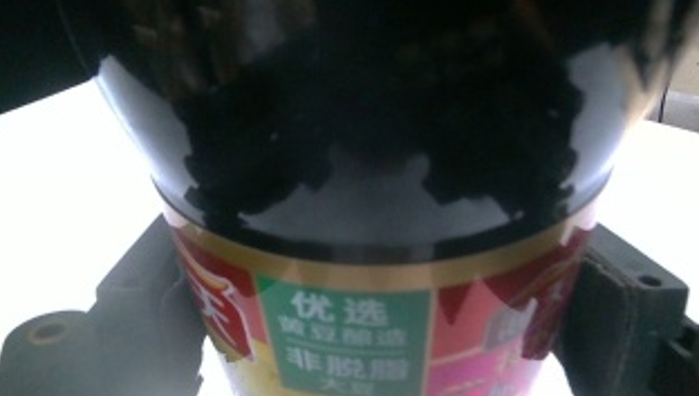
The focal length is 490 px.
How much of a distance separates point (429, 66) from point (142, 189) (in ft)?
0.956

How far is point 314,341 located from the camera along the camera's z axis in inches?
1.79

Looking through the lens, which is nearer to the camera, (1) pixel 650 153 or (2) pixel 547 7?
(2) pixel 547 7

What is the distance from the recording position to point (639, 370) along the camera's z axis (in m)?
0.071

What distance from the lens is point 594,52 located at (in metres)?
0.033

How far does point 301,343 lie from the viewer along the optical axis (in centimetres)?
4.6

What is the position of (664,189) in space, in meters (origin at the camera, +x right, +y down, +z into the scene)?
(0.187, -0.005, 0.299)

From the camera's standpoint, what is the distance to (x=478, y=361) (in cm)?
4.9

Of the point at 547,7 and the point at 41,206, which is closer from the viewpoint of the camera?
the point at 547,7

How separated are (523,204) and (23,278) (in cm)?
26.4

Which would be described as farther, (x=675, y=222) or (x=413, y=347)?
(x=675, y=222)

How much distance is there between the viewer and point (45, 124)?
370mm

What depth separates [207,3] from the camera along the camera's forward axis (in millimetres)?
31

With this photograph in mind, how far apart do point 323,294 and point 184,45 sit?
23mm

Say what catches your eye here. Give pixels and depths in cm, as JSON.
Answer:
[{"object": "bottle", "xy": [352, 215], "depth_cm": 3.7}]

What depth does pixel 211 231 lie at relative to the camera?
0.043 metres

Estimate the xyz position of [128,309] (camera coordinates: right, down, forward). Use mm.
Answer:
(-30, 15, 65)
